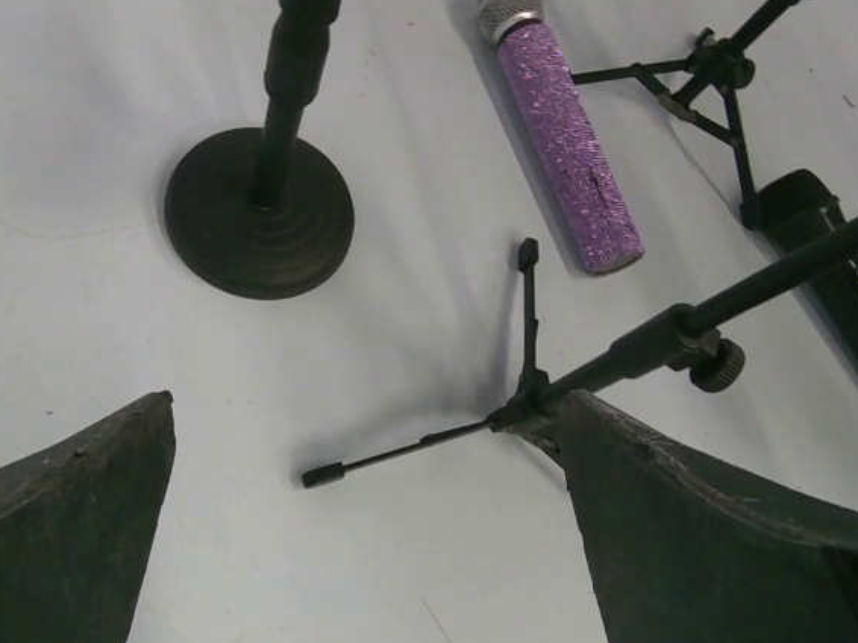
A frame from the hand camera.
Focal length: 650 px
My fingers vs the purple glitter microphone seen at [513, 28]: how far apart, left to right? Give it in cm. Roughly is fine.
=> About 10 cm to the right, I think.
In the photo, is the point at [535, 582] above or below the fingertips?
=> The point at [535, 582] appears below the fingertips in the photo.
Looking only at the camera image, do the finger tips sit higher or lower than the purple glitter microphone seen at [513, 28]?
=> In the camera image, the finger tips appear lower than the purple glitter microphone seen at [513, 28].
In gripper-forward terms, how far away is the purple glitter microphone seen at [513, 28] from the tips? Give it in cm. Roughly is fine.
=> Around 38 cm to go.
